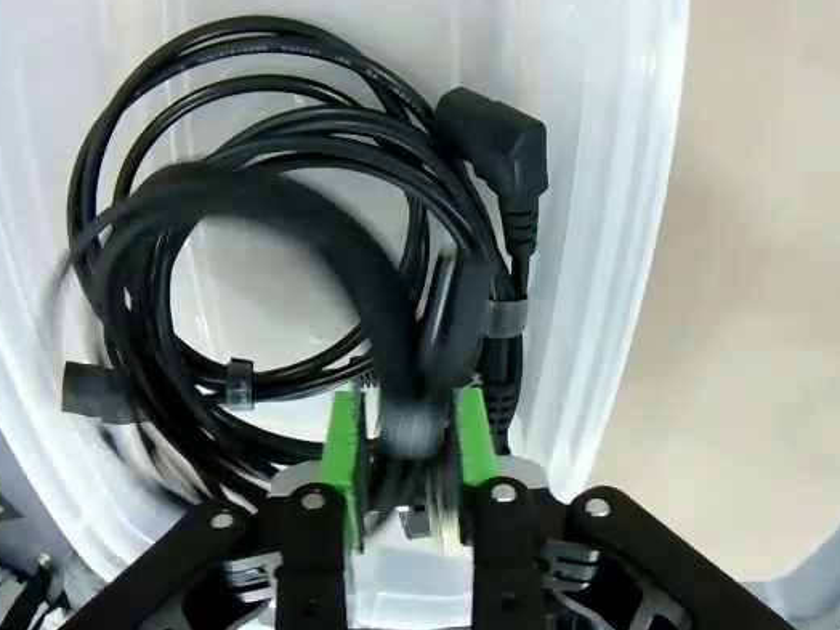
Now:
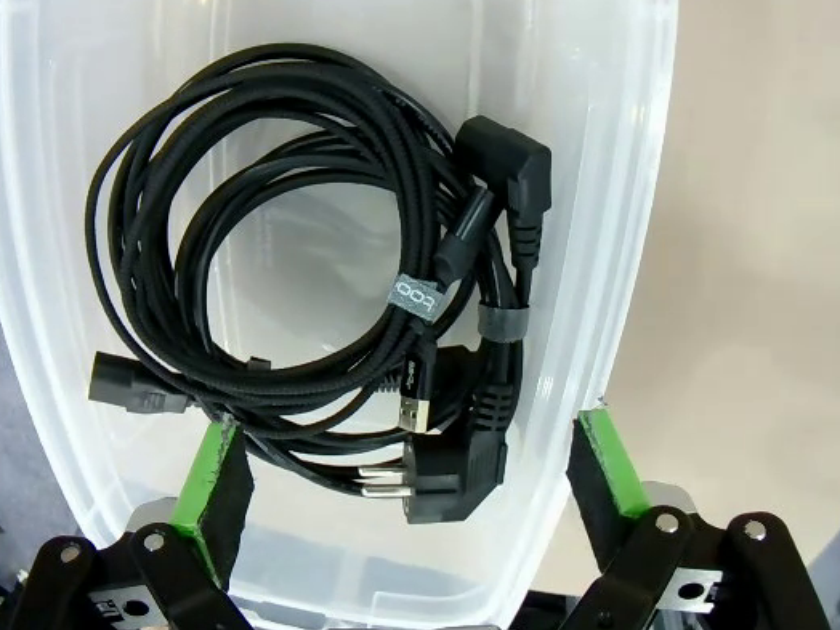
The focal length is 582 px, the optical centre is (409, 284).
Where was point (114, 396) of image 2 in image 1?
[88, 408]
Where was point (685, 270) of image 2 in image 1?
[697, 243]
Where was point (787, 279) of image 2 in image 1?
[807, 250]
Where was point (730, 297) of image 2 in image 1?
[745, 271]
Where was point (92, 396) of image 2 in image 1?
[65, 408]
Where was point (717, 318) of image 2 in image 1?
[732, 293]
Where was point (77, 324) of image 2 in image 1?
[43, 334]
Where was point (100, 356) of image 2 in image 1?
[70, 366]
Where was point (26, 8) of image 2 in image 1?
out of view
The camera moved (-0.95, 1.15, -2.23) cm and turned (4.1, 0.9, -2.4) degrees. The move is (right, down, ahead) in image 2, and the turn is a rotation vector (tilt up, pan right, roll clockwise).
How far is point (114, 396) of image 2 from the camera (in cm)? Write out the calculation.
Match in image 1: (88, 408)
Lens distortion: too large to triangulate
Depth by eye ≈ 22.4 cm
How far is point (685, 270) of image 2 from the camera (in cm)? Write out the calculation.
Match in image 1: (697, 243)
Lens distortion: too large to triangulate
Depth by eye ≈ 26.8 cm
